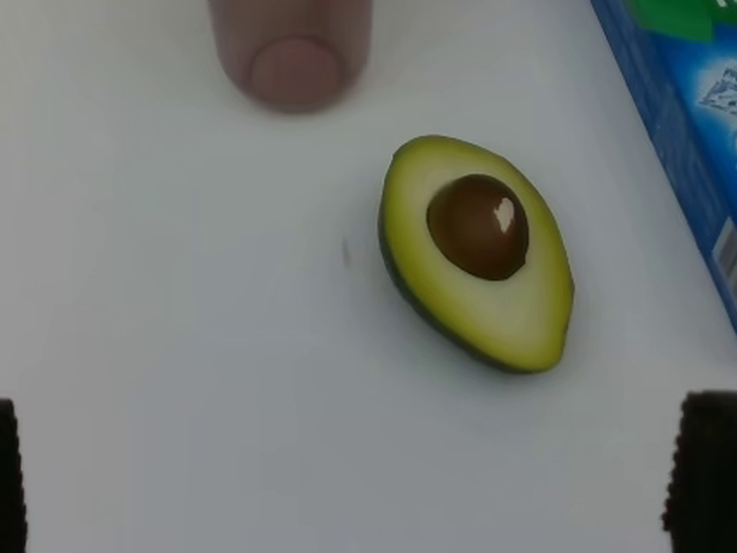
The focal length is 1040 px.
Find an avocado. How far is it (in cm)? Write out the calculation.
Location: (470, 236)
Opposite edges: (391, 164), (563, 336)
Size in pixels = √((563 − 391)² + (336 − 164)²) = 243 px
Real size ≈ 8.1 cm
Distance from the camera = focal length × real size ÷ size in pixels = 1040 × 8.1 ÷ 243 = 34.7 cm
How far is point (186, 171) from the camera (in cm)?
40.9
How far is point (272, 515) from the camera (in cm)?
33.9
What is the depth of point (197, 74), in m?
0.438
